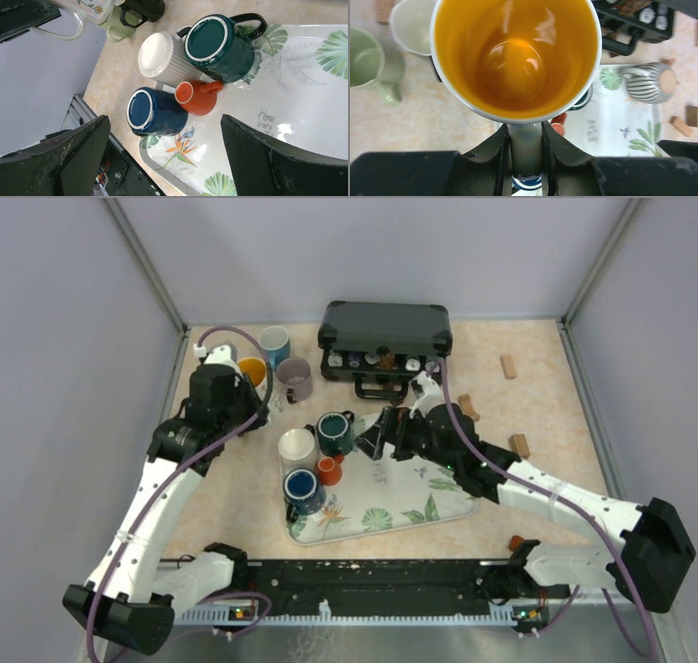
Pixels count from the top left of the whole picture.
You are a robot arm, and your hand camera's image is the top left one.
* **jaw tip to the floral tray at <298, 117> distance (cm):** 20.6
